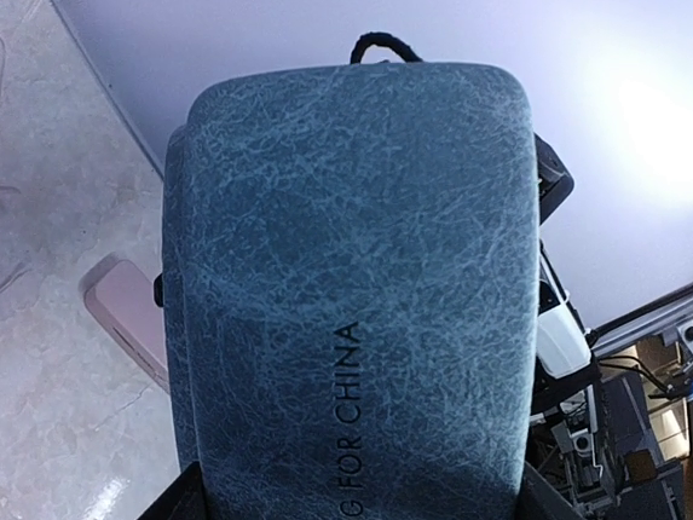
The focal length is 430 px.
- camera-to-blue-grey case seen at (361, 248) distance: 2.5 inches
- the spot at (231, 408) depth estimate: 2.6 inches
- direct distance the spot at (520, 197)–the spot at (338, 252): 1.2 inches
